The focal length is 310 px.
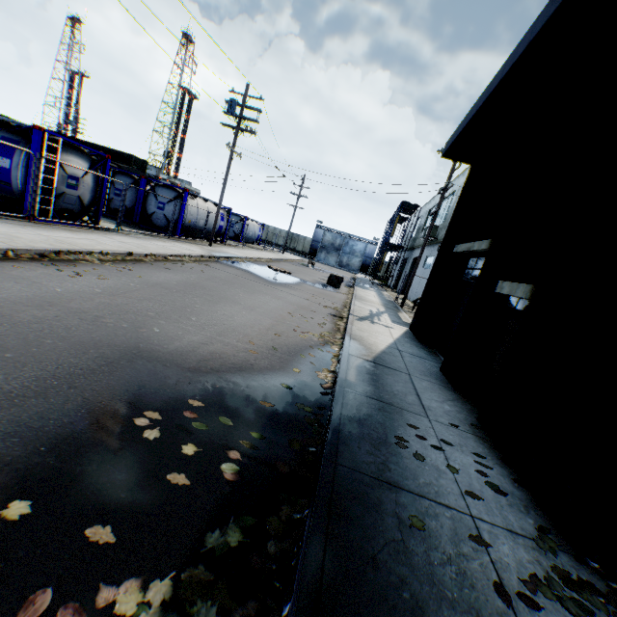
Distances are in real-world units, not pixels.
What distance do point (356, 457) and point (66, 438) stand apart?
2.66 m

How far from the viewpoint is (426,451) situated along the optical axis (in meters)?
3.75

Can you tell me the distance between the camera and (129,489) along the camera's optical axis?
234 cm

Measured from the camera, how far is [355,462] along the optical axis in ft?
10.3

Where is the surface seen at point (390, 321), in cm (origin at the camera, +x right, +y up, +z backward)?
(339, -53, -1267)

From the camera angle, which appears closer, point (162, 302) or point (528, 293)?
point (528, 293)

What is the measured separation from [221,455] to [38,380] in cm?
210

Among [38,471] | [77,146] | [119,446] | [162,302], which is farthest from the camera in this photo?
[77,146]

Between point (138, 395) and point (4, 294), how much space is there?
3467 mm

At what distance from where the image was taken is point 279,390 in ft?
14.9

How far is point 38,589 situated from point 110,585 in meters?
0.34

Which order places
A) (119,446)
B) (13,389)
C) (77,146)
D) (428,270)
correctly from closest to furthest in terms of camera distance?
(119,446) < (13,389) < (77,146) < (428,270)

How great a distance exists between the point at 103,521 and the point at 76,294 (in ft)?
16.6

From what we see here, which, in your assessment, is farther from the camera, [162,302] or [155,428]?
[162,302]

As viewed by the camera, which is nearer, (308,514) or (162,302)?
(308,514)

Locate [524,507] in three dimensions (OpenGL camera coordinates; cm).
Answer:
(229, -210, -326)

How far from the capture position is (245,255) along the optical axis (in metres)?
21.4

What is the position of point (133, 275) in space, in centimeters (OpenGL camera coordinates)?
(-474, 90, -836)

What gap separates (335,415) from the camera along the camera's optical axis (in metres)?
3.94

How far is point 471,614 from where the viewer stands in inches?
78.5

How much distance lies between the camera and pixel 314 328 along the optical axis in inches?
343

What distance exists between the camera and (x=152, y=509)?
2.24 metres

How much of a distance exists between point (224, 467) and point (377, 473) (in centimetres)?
149
